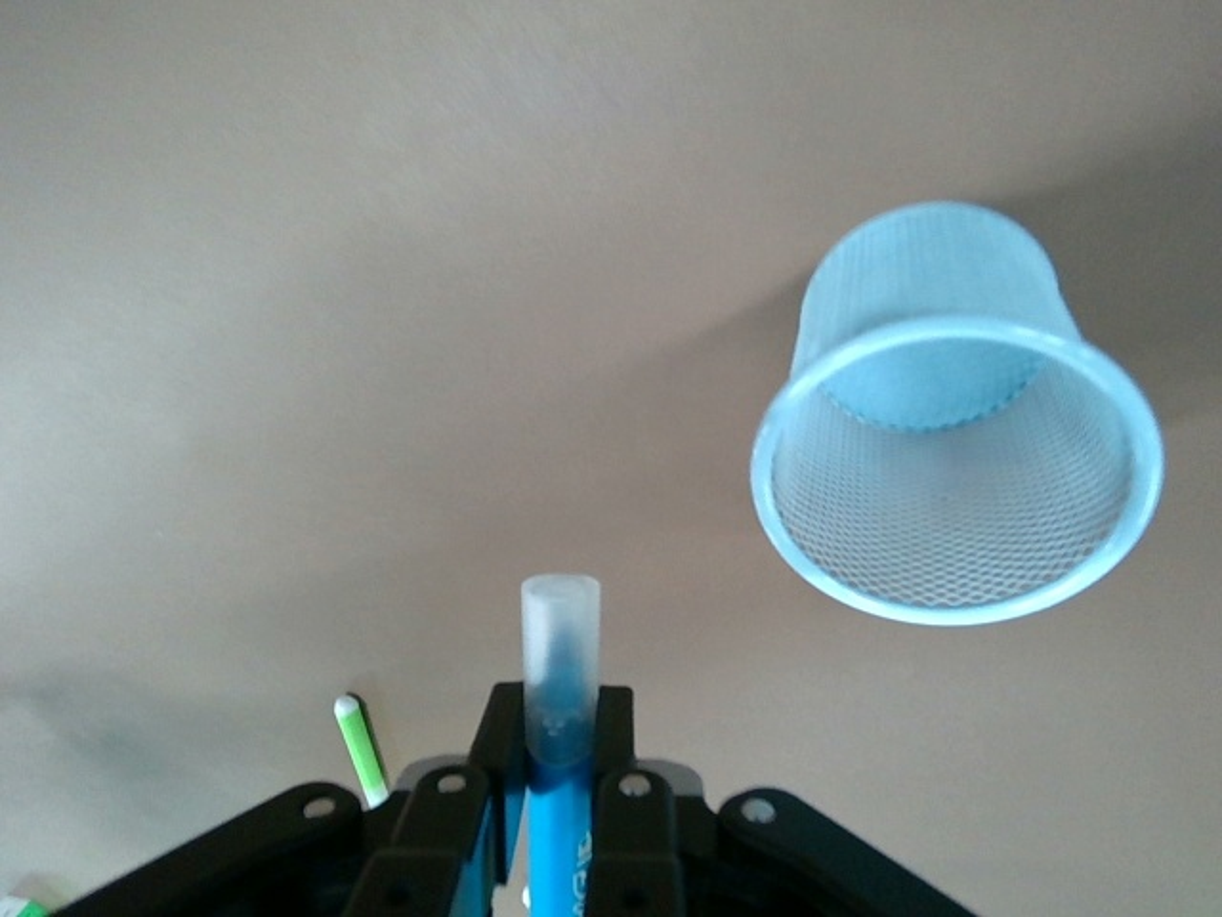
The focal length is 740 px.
**gripper aperture needed for the blue cup at [957, 463] in centimeters?**
8.6 cm

**Let me know the length of the blue cup at [957, 463]. Measure in centimeters.**
12.2 cm

**Which is farther out, the blue cup at [957, 463] or the blue marker at [558, 602]?**
The blue cup

